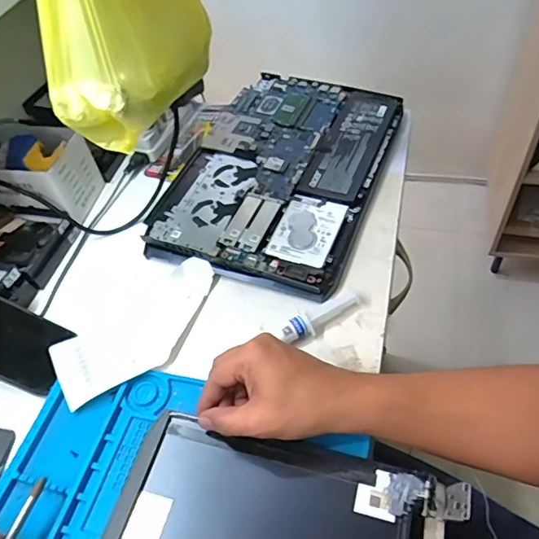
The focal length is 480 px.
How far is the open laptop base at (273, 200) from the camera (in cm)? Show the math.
Opposite edges: (313, 79), (235, 277)
True size ≈ 28.8 cm
Size in the image = √((313 − 235)² + (277 − 79)²) = 213 px
Depth = focal length × true size ÷ size in the image = 480 × 28.8 ÷ 213 = 64.9 cm
